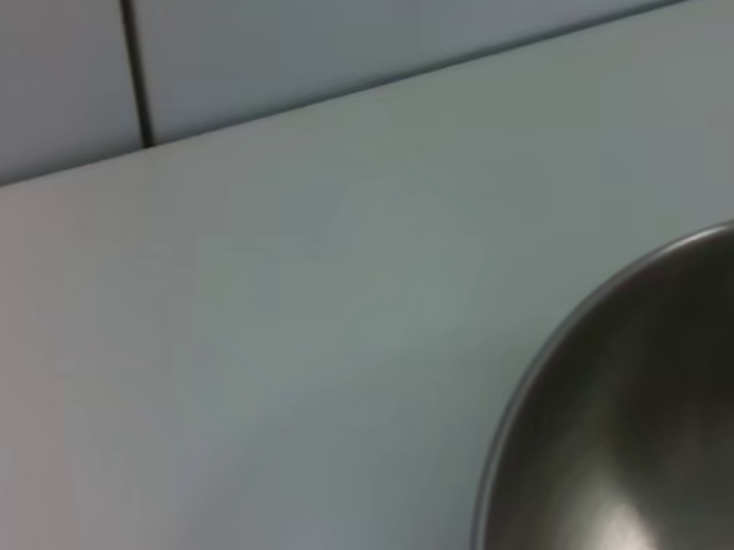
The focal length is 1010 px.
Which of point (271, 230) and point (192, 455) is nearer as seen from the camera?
point (192, 455)

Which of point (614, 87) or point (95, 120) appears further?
point (614, 87)

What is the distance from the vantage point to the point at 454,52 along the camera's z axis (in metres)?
0.400

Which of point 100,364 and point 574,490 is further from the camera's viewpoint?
point 100,364

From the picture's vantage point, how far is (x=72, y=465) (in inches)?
11.98

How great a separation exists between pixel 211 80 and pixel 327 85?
48mm

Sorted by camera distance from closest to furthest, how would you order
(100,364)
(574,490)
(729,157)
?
(574,490) → (100,364) → (729,157)

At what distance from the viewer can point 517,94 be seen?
1.298ft

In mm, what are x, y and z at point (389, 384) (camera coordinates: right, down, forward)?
(7, 35, 327)

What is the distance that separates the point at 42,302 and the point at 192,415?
0.064 metres

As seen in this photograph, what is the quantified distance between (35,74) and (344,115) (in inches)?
4.38

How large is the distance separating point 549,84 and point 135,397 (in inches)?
7.87

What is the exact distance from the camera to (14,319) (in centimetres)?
32.8

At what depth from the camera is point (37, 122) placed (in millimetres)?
342

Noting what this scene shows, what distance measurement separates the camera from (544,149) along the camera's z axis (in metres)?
0.383

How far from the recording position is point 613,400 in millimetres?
277

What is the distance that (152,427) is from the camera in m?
0.313

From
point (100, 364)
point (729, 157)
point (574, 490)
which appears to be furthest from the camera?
point (729, 157)

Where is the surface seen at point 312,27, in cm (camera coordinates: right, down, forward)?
(-1.9, -8.6, 35.8)

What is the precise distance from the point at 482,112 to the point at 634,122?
0.059 meters

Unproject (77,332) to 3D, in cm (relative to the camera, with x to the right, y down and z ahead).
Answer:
(-9.3, 1.9, 32.8)

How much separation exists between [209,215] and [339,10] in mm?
84

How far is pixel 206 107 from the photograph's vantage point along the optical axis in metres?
0.367
